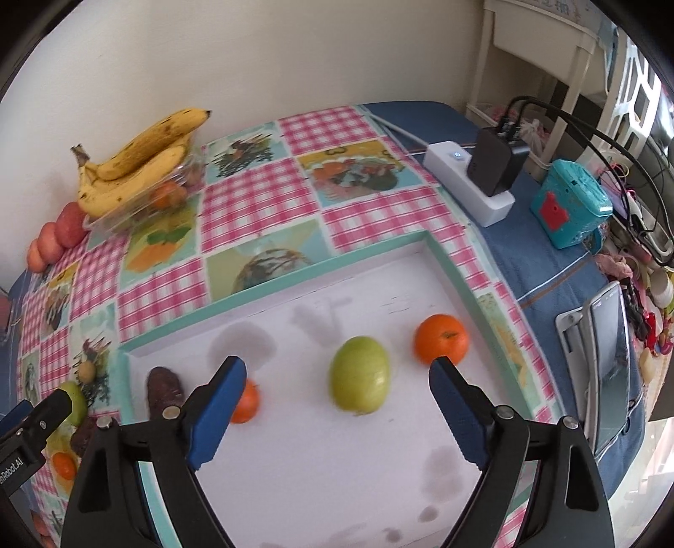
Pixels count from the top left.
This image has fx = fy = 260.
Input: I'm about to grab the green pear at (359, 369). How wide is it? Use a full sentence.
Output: Edge to edge, the green pear at (359, 369) spans 3.6cm.
